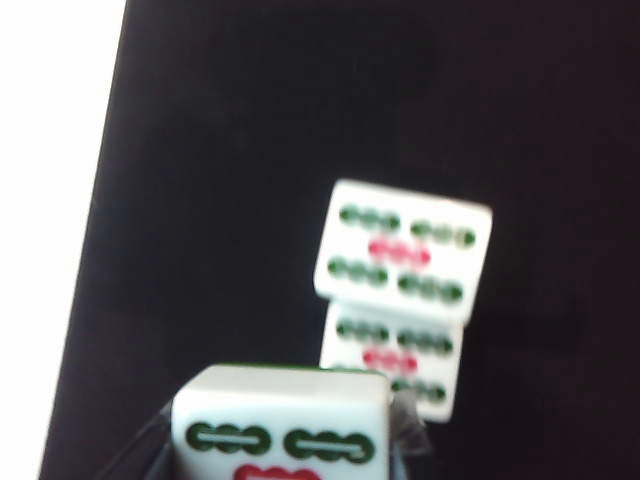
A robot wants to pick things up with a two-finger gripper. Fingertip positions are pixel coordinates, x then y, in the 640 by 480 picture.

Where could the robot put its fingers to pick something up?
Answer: [[384, 329], [416, 169]]

